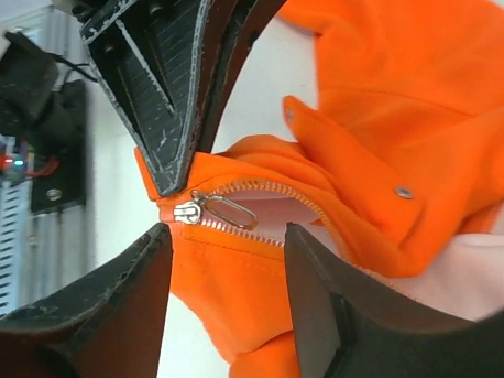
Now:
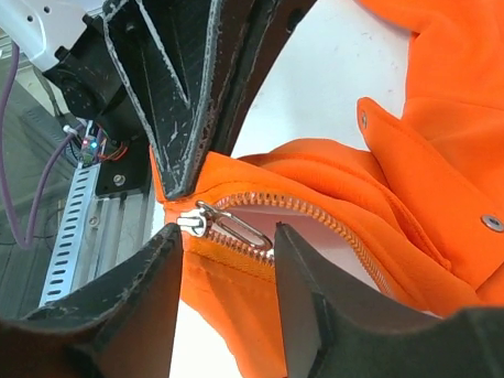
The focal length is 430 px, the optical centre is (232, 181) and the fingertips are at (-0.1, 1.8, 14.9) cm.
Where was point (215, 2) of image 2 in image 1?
[198, 28]
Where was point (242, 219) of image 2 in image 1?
[235, 202]
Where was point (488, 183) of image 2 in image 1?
[393, 158]
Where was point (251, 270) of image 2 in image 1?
[241, 247]
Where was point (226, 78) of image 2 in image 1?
[207, 90]
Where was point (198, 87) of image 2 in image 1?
[184, 98]
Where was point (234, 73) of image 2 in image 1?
[213, 85]
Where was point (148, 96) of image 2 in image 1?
[131, 108]
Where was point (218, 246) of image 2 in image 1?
[211, 230]
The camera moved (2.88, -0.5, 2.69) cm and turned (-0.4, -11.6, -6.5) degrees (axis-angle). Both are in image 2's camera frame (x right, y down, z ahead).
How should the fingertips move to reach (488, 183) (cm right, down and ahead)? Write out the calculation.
Same point in image 1: (393, 158)
Lens distortion: small
Corrected for the turn = (393, 158) rotated by (0.4, 11.6, 6.5) degrees = (504, 178)
Shift in x = 504 - 488 = 16 px
Pixels from centre = 504 - 232 = 272 px
Depth = (focal length × move right - pixels from centre × move ahead) / shift = (430 × 2.88 - 272 × 2.69) / 16 = (1238.4 - 731.68) / 16 = 506.72 / 16 = 31.7 cm
Right of the camera ≈ 19.0 cm
Down from the camera ≈ 0.1 cm
Offset = (right, down, depth) - fingertips = (19.0, 0.1, 31.7) - (-0.1, 1.8, 14.9) = (19.1, -1.7, 16.8) cm
Between the fingers? no
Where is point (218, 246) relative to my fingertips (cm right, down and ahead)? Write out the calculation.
Same point in image 1: (211, 230)
Lens distortion: small
Corrected for the turn = (211, 230) rotated by (0.4, 11.6, 6.5) degrees = (293, 230)
Shift in x = 293 - 218 = 75 px
Pixels from centre = 293 - 232 = 61 px
Depth = (focal length × move right - pixels from centre × move ahead) / shift = (430 × 2.88 - 61 × 2.69) / 75 = (1238.4 - 164.09) / 75 = 1074.31 / 75 = 14.3 cm
Right of the camera = (x - centre x) × depth / focal length = (218 - 232) × 14.3 / 430 = -0.5 cm
Down from the camera = (y - centre y) × depth / focal length = (246 - 181) × 14.3 / 430 = 2.2 cm
Offset = (right, down, depth) - fingertips = (-0.5, 2.2, 14.3) - (-0.1, 1.8, 14.9) = (-0.4, 0.4, -0.6) cm
Between the fingers? yes
